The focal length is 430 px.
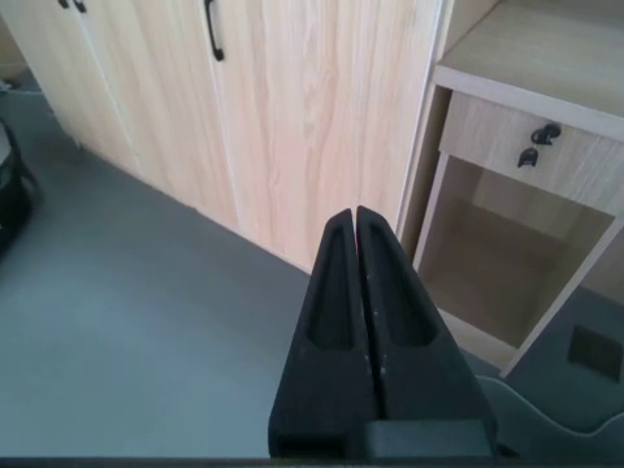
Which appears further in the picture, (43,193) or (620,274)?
(43,193)

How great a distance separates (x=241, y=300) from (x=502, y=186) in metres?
0.73

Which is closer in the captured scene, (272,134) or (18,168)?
(272,134)

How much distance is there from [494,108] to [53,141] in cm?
145.7

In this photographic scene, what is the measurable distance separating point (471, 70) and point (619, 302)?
96.8 cm

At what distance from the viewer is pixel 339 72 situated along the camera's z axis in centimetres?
67.8

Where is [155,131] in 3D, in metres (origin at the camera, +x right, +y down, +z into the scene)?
(-0.389, -0.253, 1.056)

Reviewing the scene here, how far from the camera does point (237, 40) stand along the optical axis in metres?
0.74

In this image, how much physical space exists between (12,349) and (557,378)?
1321mm

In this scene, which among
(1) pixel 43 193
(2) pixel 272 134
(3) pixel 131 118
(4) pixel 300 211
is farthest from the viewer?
(1) pixel 43 193

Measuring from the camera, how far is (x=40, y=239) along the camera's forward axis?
3.965 ft

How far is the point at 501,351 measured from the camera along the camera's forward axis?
96.8 cm

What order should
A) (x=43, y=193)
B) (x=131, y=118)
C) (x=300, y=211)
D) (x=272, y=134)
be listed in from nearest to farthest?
(x=272, y=134) < (x=300, y=211) < (x=131, y=118) < (x=43, y=193)

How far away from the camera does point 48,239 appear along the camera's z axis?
120.8cm

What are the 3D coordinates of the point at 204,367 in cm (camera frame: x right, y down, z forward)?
(-24.6, 30.8, 96.8)

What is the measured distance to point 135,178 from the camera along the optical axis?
4.429 ft

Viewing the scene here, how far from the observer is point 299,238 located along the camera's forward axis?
3.339ft

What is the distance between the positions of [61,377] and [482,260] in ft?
3.44

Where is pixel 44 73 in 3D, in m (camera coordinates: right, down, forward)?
(-0.734, -0.441, 1.163)

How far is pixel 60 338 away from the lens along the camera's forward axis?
101.9 centimetres

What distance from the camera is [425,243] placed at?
861 mm

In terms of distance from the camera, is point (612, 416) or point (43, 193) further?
point (43, 193)

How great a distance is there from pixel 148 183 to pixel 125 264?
302mm
